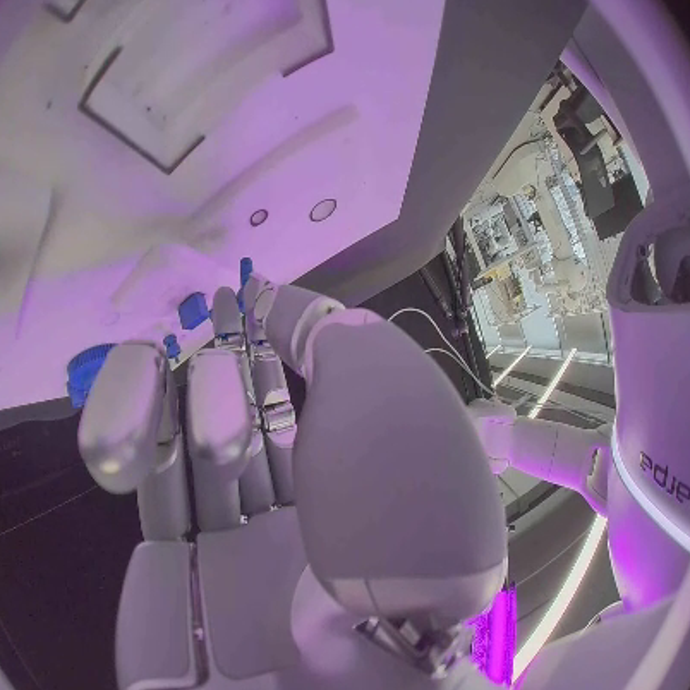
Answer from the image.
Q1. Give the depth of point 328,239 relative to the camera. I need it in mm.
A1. Approximately 218 millimeters.

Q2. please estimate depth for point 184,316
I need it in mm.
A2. 154 millimeters, roughly.

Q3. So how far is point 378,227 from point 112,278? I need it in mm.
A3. Close to 254 millimeters.

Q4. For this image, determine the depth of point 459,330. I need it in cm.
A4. The camera is 67.7 centimeters from point 459,330.

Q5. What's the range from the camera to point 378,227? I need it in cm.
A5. About 25.8 centimeters.

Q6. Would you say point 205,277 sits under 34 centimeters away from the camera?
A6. Yes

